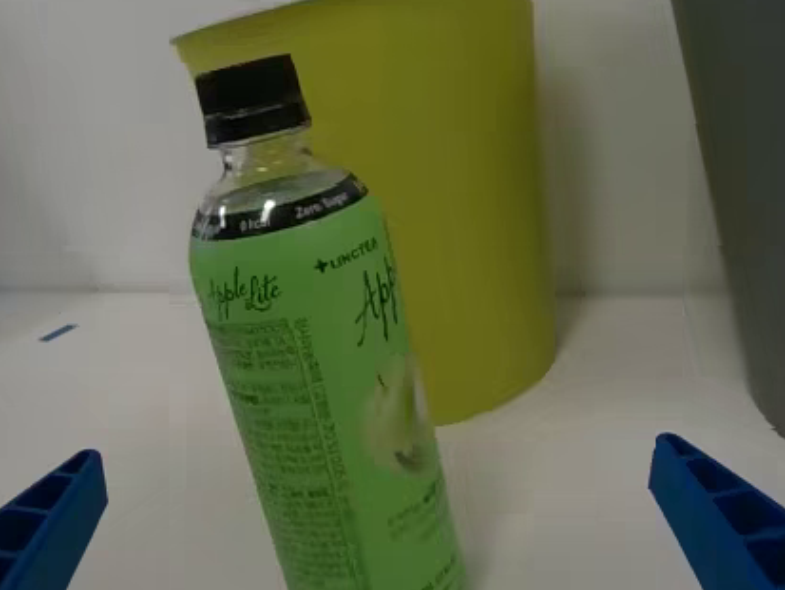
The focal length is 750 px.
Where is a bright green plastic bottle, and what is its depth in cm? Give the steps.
Position in the image: (327, 400)
Edges: (227, 393), (412, 347)
Apparent size = √((412 - 227)² + (393 - 347)²) = 191 px
Actual size ≈ 5.9 cm
Depth = focal length · actual size / apparent size = 750 · 5.9 / 191 = 23.2 cm
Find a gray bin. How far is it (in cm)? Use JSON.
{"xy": [765, 172], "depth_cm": 28.0}
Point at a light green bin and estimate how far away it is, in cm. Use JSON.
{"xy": [436, 187], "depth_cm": 35.9}
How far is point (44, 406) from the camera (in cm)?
55.3
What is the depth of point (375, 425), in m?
0.226
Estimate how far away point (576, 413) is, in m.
0.389
